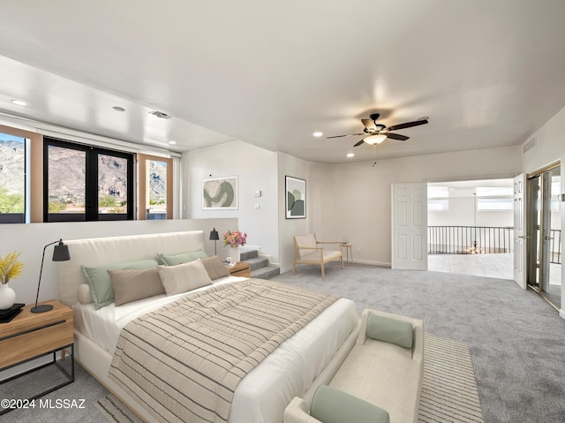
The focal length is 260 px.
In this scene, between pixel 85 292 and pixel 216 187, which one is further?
pixel 216 187

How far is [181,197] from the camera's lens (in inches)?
271

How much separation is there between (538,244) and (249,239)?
17.4 ft

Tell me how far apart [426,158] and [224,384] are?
20.4ft

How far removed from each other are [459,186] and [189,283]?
1004cm

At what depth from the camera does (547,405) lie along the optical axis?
182cm

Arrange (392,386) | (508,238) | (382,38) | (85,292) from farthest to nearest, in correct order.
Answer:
1. (508,238)
2. (85,292)
3. (382,38)
4. (392,386)

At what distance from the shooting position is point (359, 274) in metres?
5.57

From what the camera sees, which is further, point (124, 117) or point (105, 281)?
point (124, 117)

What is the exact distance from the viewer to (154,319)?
6.39ft

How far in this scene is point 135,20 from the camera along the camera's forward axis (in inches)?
68.7

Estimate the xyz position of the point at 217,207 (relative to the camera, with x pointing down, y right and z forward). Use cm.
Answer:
(-11, -159, 637)

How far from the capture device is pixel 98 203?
17.7 feet

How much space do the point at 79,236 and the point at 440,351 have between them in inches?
150

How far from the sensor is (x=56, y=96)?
344cm

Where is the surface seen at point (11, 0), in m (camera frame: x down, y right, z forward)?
(-1.27, -1.63, 1.56)

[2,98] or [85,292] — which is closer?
[85,292]

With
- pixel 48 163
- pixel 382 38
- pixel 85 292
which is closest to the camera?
pixel 382 38

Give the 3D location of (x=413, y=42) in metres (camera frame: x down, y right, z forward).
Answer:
(-1.30, 1.01, 2.00)

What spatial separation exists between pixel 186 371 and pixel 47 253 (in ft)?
6.52

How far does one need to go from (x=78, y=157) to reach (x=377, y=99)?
18.4 feet

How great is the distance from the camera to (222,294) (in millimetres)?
2500

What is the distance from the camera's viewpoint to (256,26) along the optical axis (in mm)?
1819
